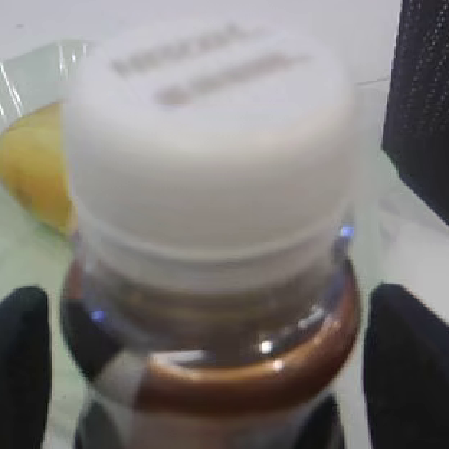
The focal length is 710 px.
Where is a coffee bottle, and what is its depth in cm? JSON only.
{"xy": [210, 302], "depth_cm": 7.0}
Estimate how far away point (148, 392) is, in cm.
7.6
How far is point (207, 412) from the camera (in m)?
0.076
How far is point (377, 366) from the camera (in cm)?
11.2
